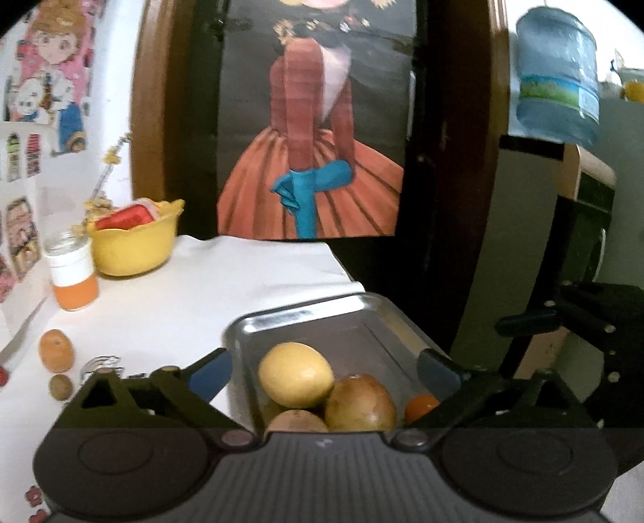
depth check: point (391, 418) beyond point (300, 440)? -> yes
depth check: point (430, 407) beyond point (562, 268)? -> no
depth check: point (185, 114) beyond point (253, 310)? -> yes
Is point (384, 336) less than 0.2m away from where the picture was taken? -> no
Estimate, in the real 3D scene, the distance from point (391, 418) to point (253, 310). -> ~0.245m
